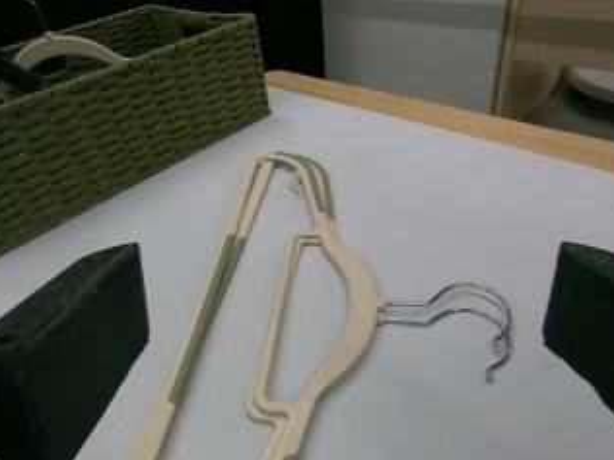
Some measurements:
Tell me the distance from the viewpoint to pixel 562,80. Report lengths in centimetres. Answer in JSON. Answer: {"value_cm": 189.7}
closer to camera: pixel 595,197 or pixel 55,237? Answer in JSON. Answer: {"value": "pixel 595,197"}
From where this photo was taken, how far away is pixel 152,119? Report lengths in centimetres. Answer in JSON. Answer: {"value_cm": 44.1}
Based on this photo, what's the distance between pixel 469,404 and pixel 595,197? Report lengths in centimetres. Answer in JSON. Answer: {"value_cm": 22.5}
Less than 40 cm between the lens and pixel 469,404? Answer in JSON. Answer: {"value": true}
Depth estimate for pixel 216,268, please. Report lengths in centimetres. Answer in JSON. Answer: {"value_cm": 33.2}
If you stretched a string from pixel 152,119 straight to pixel 216,268, how long would it be? Report lengths in centimetres. Answer in JSON. Answer: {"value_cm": 20.4}
